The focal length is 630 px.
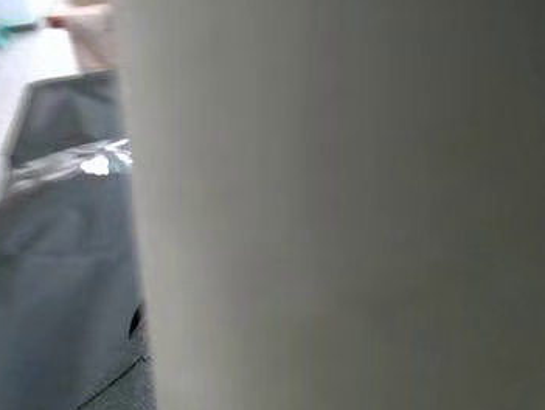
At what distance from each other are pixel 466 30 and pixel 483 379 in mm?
28

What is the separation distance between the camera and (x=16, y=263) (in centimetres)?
34.6

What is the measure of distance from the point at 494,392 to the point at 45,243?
1.127 ft

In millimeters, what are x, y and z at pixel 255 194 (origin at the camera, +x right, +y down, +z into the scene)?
(-1, -1, 51)

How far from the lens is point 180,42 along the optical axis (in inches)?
2.01

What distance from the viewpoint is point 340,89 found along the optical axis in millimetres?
47

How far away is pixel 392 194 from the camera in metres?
0.048

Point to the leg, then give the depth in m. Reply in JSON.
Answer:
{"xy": [437, 205], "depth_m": 0.048}

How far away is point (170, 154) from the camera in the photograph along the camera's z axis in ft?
0.176

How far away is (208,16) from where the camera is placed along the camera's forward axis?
0.049 metres

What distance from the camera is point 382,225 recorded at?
0.160 ft

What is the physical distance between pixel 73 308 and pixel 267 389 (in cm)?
27.7

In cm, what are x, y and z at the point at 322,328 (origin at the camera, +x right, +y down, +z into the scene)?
(0.4, 1.0, 5.2)

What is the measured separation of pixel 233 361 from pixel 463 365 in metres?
0.020

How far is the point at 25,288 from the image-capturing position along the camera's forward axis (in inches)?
12.91
